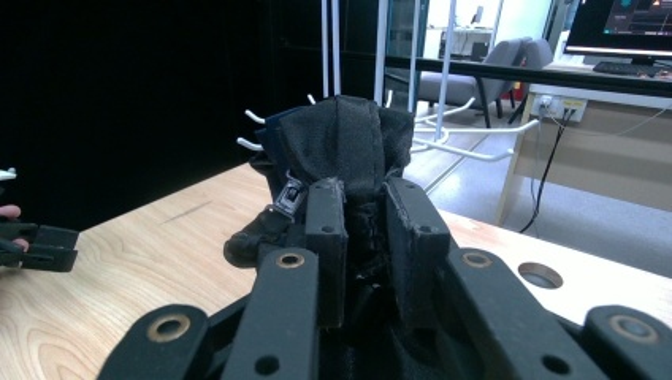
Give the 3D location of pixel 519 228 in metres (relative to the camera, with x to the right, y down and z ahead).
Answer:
(0.881, 0.188, 1.645)

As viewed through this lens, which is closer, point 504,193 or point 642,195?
point 642,195

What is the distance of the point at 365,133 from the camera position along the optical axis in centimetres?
11.5

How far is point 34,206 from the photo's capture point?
959 millimetres

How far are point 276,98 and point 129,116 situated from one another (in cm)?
59.1

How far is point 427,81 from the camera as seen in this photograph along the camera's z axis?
9.749 feet

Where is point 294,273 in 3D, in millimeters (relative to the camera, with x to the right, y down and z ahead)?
(-8, 16, 66)

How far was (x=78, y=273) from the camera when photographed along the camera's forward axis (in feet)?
1.35

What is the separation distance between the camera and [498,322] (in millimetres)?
54

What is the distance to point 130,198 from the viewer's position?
118.2cm

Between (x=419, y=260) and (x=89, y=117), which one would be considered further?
(x=89, y=117)

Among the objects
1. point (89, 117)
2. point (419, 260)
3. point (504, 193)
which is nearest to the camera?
point (419, 260)

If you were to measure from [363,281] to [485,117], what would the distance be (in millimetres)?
3414

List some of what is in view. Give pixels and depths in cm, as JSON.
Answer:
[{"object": "black cloth", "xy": [349, 149], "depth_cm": 11.3}]

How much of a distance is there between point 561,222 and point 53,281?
6.740ft

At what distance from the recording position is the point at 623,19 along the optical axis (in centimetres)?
140.7

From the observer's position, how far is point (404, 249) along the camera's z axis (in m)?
0.08

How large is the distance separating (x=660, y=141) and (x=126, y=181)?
181.4 centimetres
